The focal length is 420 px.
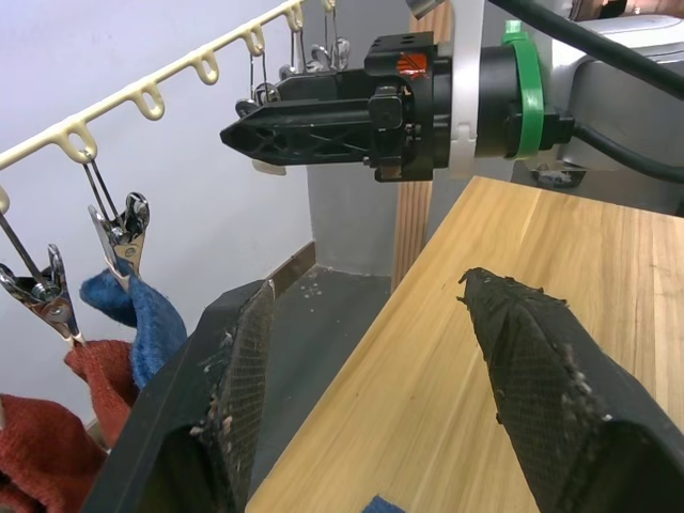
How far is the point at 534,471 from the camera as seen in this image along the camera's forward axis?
0.072 m

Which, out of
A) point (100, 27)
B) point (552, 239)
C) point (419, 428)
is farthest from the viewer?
point (100, 27)

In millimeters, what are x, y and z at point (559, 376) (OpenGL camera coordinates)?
(34, -19, -64)

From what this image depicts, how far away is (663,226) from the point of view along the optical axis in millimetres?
488

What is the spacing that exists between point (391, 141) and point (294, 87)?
0.057 meters

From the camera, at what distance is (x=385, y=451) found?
29.5 centimetres

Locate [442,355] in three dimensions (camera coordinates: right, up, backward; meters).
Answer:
(0.087, -0.085, -0.352)

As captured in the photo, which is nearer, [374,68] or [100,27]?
[374,68]

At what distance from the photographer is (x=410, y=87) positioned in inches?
6.41

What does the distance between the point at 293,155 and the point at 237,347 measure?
0.123 metres

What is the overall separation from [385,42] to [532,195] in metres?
0.451

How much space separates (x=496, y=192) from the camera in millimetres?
568

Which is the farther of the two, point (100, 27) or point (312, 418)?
point (100, 27)

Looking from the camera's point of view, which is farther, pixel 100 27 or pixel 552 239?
pixel 100 27

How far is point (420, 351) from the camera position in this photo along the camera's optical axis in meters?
0.358

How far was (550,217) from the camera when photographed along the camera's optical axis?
513 millimetres

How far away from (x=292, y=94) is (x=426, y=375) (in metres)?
0.243

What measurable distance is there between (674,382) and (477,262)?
19.3 cm

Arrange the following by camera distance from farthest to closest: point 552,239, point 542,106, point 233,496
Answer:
point 552,239 → point 542,106 → point 233,496

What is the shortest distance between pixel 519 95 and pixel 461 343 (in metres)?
0.248

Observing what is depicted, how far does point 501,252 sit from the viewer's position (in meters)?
0.460

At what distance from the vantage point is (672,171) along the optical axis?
0.487ft

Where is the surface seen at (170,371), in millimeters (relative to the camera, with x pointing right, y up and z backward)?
(-27, -19, -66)
